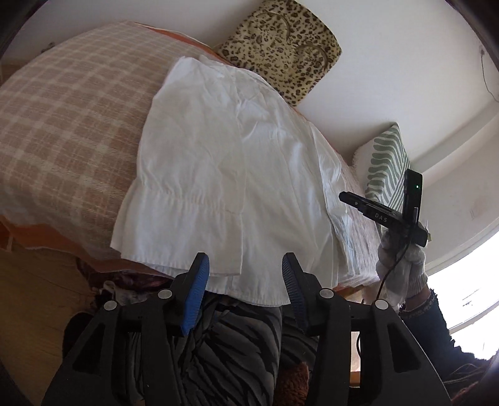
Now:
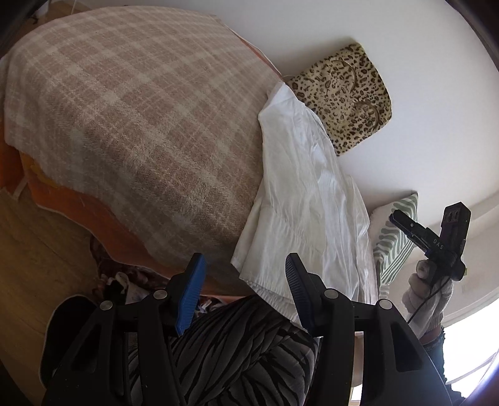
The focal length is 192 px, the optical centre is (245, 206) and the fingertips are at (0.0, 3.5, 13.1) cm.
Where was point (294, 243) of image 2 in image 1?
[185, 212]
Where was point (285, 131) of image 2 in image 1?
[186, 101]
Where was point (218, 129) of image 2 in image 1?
[99, 134]
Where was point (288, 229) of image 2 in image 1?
[173, 200]
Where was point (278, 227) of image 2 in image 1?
[156, 202]
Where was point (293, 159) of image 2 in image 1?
[189, 126]
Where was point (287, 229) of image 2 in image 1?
[171, 200]
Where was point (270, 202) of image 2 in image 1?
[141, 180]
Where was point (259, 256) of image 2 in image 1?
[133, 234]
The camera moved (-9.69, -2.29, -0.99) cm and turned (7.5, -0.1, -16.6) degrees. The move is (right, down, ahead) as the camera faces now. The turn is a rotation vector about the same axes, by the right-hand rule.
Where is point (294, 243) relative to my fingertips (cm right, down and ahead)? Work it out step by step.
In image 1: (185, 212)
Lens distortion: small
Corrected for the turn = (185, 212) rotated by (-7.5, 0.1, 16.6) degrees = (182, 219)
Parallax in x = 182 - 294 = -112 px
Pixels from centre = 182 - 245 = -63 px
Depth = (focal length · move right - pixels from centre · move ahead) / parallax = (192 · (-9.69) - (-63) · (-0.99)) / (-112) = (-1860.48 - 62.37) / (-112) = -1922.85 / (-112) = 17.2 cm
Right of the camera ≈ 4.5 cm
Down from the camera ≈ 3.5 cm
Offset = (right, down, depth) - fingertips = (4.5, 3.5, 17.2) - (0.0, 3.5, 13.1) = (4.5, 0.0, 4.1) cm
Between the fingers? no
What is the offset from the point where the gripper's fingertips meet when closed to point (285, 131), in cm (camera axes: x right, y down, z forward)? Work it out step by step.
In image 1: (186, 101)
Lens distortion: too large to triangulate
Depth by eye ≈ 25.4 cm
Right of the camera ≈ 5.7 cm
Down from the camera ≈ -10.7 cm
Offset = (right, down, depth) - fingertips = (5.7, -10.7, 25.4) - (0.0, 3.5, 13.1) = (5.7, -14.2, 12.3) cm
Between the fingers? no
